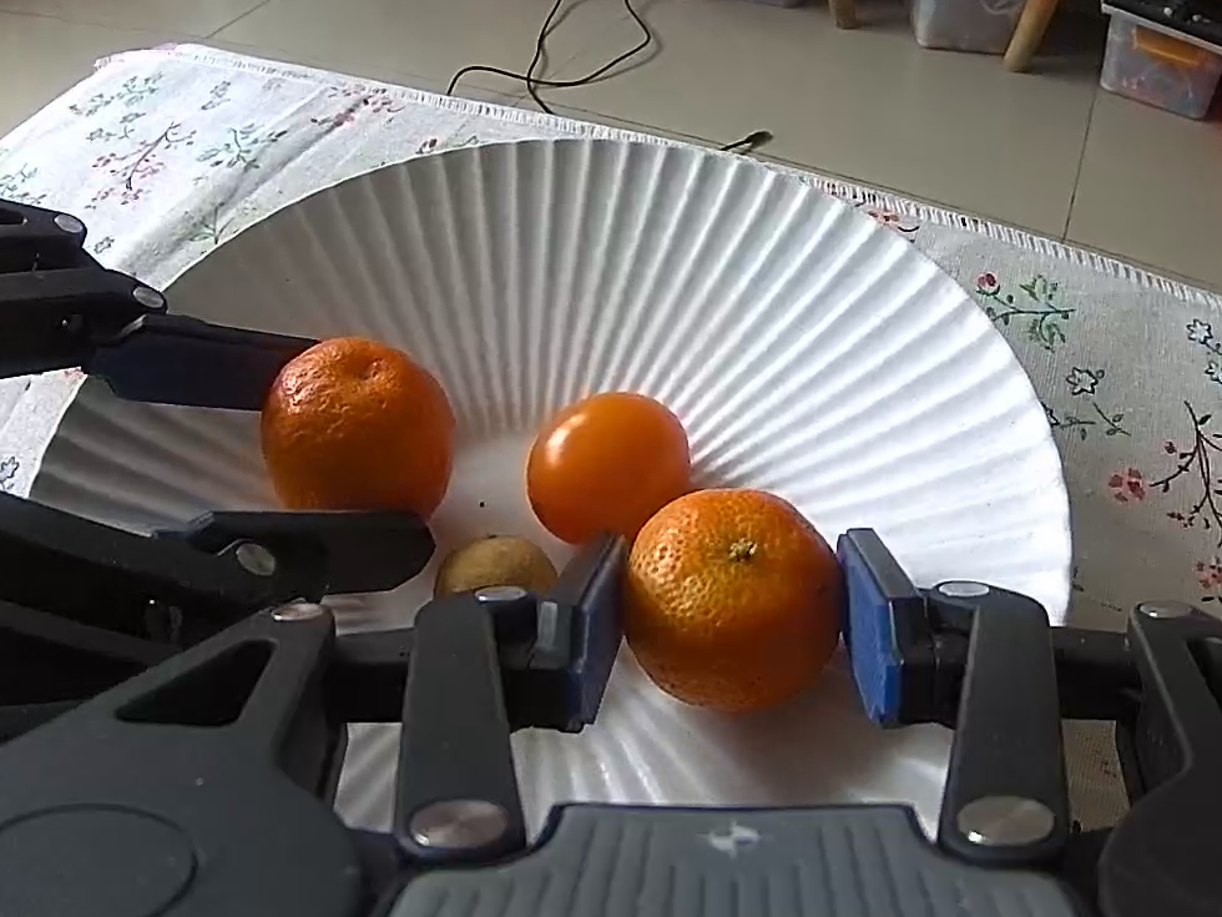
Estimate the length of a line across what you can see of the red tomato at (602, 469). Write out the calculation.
Physical size ≈ 3.4 cm
Endpoints: (541, 523), (670, 411)
Apparent size = √((670 − 541)² + (523 − 411)²) = 171 px
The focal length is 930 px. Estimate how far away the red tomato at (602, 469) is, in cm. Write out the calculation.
Distance from the camera = focal length × physical size ÷ apparent size = 930 × 3.4 ÷ 171 = 18.5 cm
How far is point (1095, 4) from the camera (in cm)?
99.8
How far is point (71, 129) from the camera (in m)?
0.34
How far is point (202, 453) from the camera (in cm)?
18.1
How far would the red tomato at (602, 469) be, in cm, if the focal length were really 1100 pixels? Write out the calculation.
Distance from the camera = focal length × physical size ÷ apparent size = 1100 × 3.4 ÷ 171 = 21.9 cm
